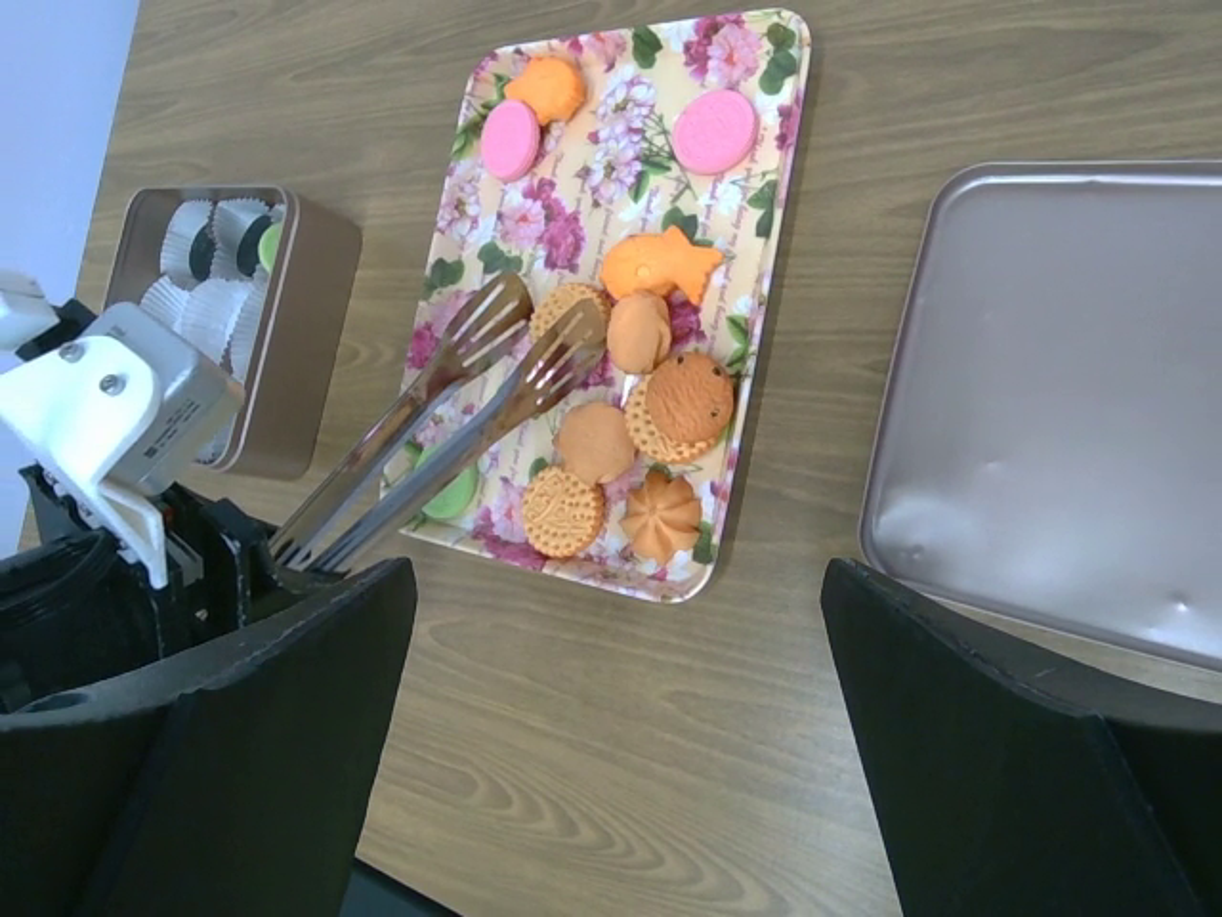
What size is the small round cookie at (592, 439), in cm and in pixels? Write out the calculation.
Actual span ≈ 4.1 cm
Opposite edges: (580, 405), (607, 482)
Span in the image = sqrt((607 - 580)^2 + (482 - 405)^2) = 82 px
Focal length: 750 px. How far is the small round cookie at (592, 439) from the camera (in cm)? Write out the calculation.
Depth = focal length * actual span / span in the image = 750 * 4.1 / 82 = 37.5 cm
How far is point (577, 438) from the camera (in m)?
0.374
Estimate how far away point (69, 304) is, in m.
0.209
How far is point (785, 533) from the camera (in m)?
0.343
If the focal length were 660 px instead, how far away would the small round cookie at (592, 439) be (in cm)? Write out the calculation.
Depth = focal length * actual span / span in the image = 660 * 4.1 / 82 = 33.0 cm
